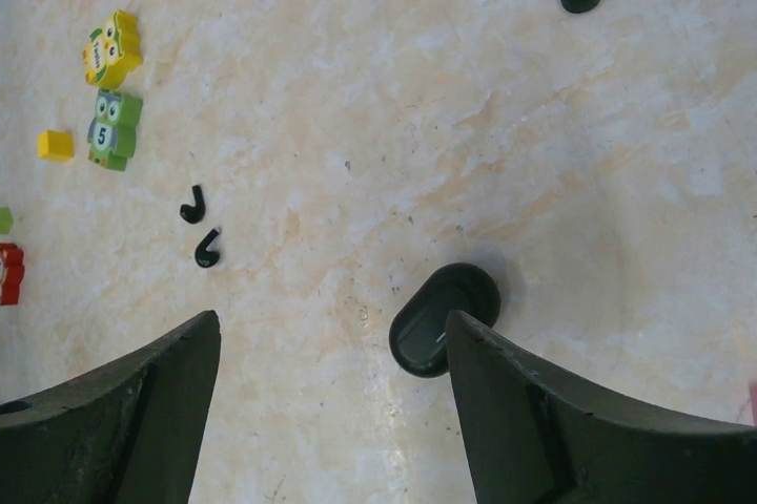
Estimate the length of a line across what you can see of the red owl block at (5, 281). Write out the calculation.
Actual size: about 7.7 cm
Opposite edges: (3, 305), (10, 243)
Apparent size = sqrt((10 - 3)^2 + (305 - 243)^2) = 62 px
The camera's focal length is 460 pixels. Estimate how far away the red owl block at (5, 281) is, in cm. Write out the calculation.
Depth = focal length * actual size / apparent size = 460 * 7.7 / 62 = 57.1 cm
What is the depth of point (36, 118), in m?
0.54
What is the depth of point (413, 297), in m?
0.24
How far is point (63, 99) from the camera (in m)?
0.50
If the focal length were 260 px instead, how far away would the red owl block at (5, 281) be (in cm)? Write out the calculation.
Depth = focal length * actual size / apparent size = 260 * 7.7 / 62 = 32.3 cm
